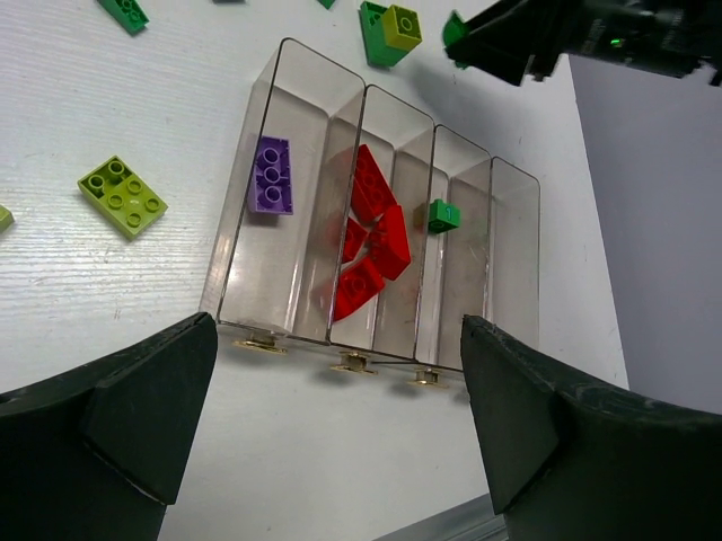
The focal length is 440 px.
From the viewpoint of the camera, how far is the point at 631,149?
676 mm

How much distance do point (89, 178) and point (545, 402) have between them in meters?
0.299

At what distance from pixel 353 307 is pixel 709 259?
53.7 centimetres

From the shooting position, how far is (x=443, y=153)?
460 mm

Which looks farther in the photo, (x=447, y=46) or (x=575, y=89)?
(x=575, y=89)

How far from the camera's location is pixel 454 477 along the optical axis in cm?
43.2

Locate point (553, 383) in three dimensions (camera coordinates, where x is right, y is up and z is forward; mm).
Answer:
(39, -21, 86)

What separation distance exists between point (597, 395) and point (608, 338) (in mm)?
634

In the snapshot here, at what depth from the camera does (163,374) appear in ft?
0.359

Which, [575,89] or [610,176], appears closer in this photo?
[610,176]

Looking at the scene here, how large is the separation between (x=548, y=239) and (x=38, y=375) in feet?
1.843

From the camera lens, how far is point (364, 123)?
431 mm

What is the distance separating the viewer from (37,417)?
6.7 cm

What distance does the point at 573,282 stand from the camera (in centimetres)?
59.9

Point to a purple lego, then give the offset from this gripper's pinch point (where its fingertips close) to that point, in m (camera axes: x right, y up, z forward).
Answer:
(272, 174), offset (-0.060, 0.098, 0.209)

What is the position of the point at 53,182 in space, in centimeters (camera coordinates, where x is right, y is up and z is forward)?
(-19.8, 6.1, 29.0)

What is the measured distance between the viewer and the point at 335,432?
0.372 meters

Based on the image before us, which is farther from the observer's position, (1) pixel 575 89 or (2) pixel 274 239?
(1) pixel 575 89

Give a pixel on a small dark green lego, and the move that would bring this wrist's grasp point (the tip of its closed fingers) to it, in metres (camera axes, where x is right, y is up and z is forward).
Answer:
[443, 215], offset (0.095, 0.074, 0.286)

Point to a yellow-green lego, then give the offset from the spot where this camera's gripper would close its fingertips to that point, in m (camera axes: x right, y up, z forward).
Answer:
[122, 196], offset (-0.147, 0.068, 0.142)
